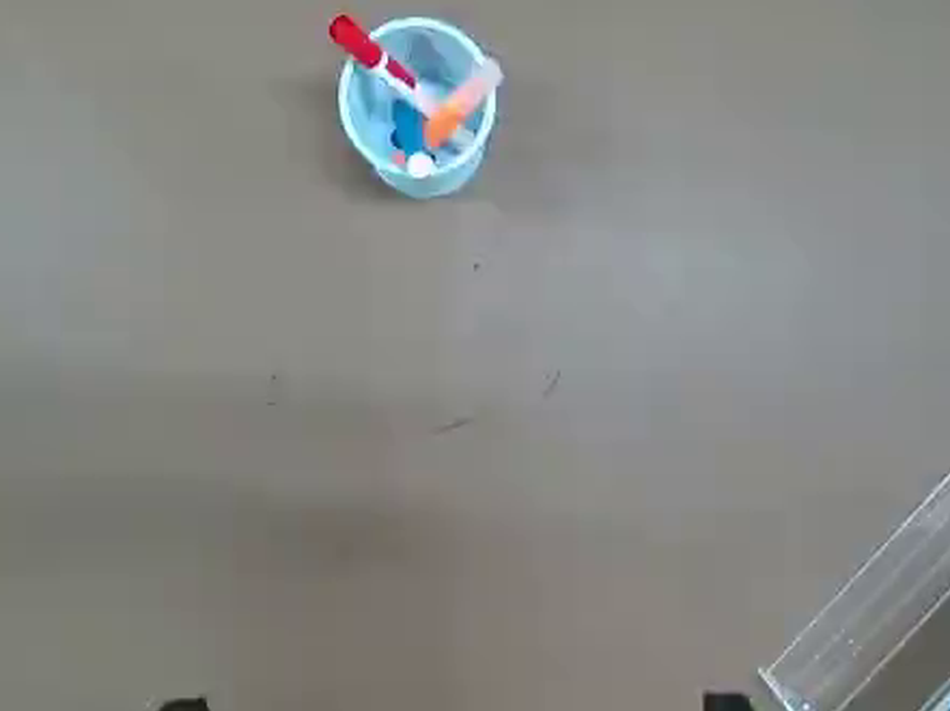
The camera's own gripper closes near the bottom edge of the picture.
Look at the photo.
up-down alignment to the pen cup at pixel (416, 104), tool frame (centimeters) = up by 19.7
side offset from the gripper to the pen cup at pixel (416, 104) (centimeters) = left by 5.0
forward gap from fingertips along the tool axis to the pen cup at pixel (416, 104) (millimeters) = 372
